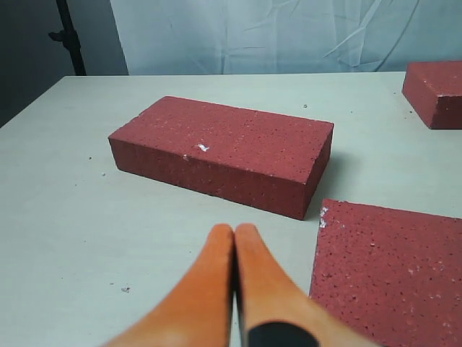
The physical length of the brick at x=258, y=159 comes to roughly 24 centimeters.
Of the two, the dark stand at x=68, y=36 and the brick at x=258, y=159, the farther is the dark stand.
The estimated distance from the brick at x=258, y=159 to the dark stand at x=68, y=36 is 55 centimeters.
